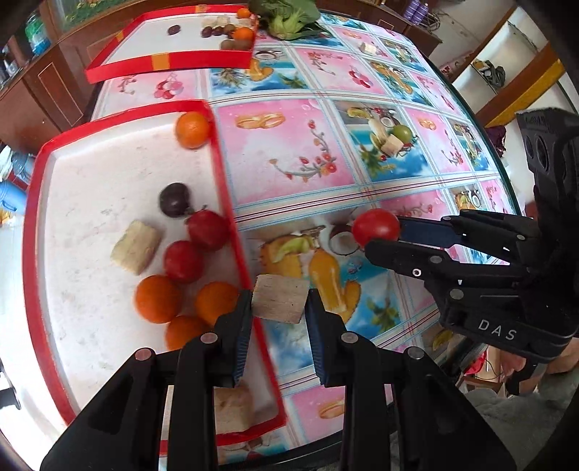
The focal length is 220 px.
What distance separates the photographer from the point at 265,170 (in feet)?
0.669

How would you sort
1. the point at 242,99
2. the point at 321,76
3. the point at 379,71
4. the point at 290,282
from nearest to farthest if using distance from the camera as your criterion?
1. the point at 290,282
2. the point at 242,99
3. the point at 321,76
4. the point at 379,71

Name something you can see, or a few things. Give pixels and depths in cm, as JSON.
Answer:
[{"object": "pale chunk", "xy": [136, 247], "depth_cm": 13.4}, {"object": "dark plum", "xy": [174, 199], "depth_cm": 15.5}]

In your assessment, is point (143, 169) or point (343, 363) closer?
point (343, 363)

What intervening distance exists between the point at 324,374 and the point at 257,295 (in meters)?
0.050

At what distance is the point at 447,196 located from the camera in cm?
24.5

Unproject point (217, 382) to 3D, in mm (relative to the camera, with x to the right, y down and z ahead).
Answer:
(-21, 50, 64)

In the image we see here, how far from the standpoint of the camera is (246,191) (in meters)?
0.196

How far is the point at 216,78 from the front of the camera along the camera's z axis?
0.228 metres

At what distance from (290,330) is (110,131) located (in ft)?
0.858

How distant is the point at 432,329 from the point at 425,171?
20.3 cm

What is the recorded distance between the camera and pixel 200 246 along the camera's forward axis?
0.154m

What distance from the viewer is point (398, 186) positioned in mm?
229

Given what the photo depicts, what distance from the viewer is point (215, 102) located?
0.216 meters

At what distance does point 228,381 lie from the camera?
2.53 inches

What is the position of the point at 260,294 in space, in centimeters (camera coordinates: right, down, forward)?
(-0.8, 2.7, 10.5)

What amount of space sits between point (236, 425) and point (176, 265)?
12.1 cm

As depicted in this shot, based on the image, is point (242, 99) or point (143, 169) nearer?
point (143, 169)
